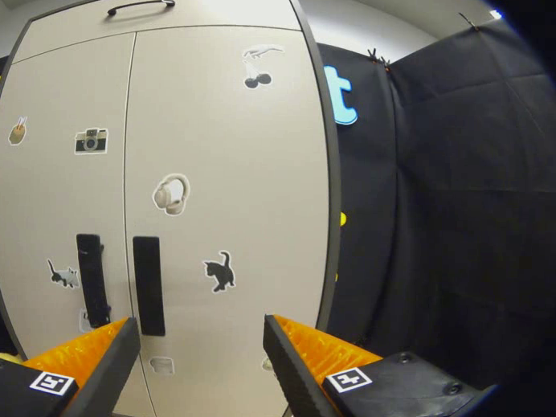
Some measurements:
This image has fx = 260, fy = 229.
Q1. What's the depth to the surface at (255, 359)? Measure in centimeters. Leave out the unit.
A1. 32.3

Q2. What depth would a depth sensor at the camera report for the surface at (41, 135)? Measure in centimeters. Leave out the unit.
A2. 22.1

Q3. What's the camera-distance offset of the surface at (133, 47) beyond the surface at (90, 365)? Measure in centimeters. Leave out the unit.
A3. 18.1

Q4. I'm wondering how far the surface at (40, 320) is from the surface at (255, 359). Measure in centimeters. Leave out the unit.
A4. 34.4

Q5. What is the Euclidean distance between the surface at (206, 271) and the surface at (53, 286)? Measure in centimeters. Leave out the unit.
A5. 22.6

